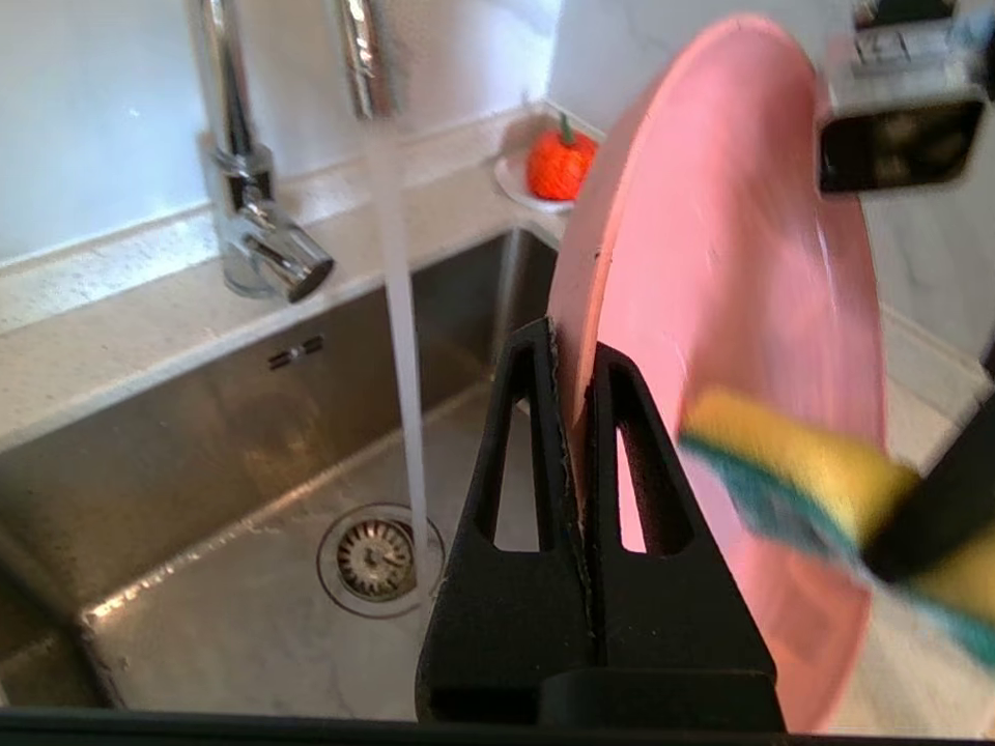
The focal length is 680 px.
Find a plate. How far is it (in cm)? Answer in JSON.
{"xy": [725, 280], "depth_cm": 21.5}
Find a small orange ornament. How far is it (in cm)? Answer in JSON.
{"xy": [559, 167], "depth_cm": 65.3}
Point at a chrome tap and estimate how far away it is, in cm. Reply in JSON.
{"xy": [243, 155], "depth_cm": 45.9}
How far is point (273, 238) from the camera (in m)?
0.468
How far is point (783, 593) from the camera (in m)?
0.226
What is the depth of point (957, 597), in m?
0.145
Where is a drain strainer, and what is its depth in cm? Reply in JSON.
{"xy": [377, 561], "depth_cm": 67.1}
